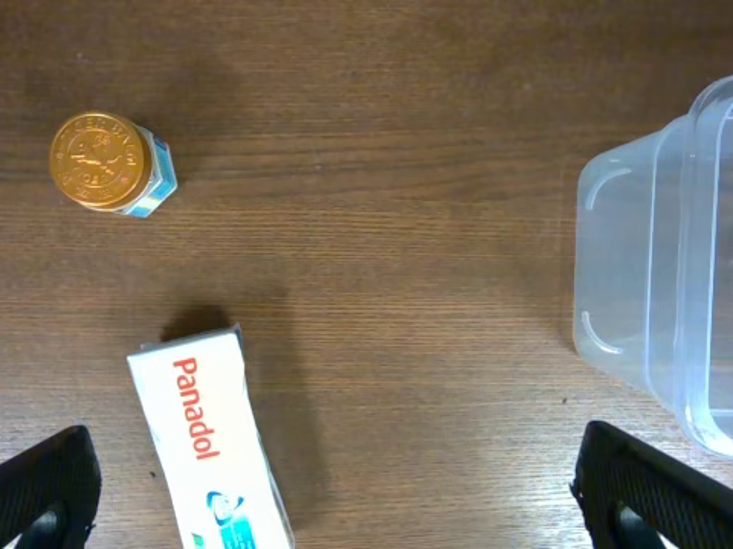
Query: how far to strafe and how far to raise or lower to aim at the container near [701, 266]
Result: To center the container near [701, 266] on the tool axis, the gripper moves 12.3 cm right and 0.2 cm up.
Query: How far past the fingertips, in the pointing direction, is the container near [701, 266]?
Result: For the fingertips to be even with the container near [701, 266], the arm must advance 8.2 cm.
